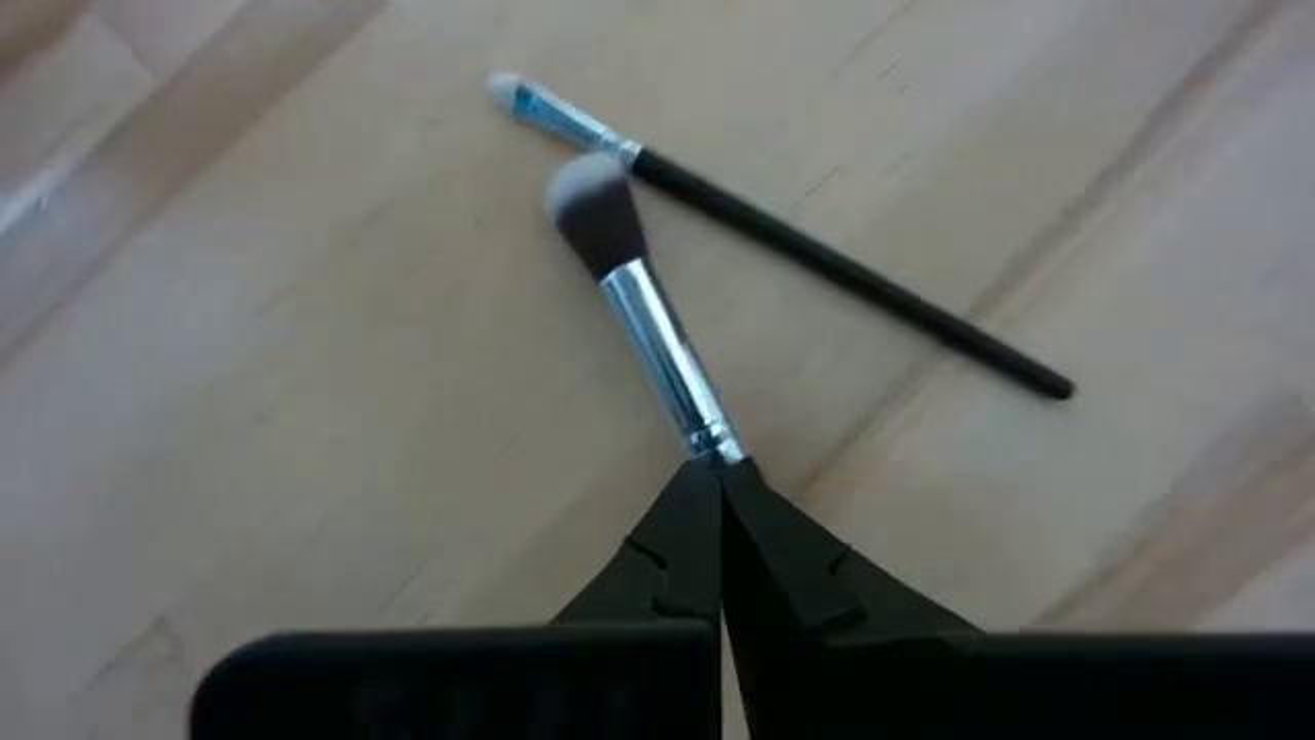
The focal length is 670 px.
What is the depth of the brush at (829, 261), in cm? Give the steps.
Real span ≈ 14.2 cm
Opposite edges: (489, 80), (1073, 391)
Span in the image = √((1073 - 489)² + (391 - 80)²) = 662 px
Distance from the camera = focal length · real span / span in the image = 670 · 14.2 / 662 = 14.4 cm
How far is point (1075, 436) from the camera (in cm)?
14.1
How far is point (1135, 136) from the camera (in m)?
0.14
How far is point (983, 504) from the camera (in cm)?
14.1
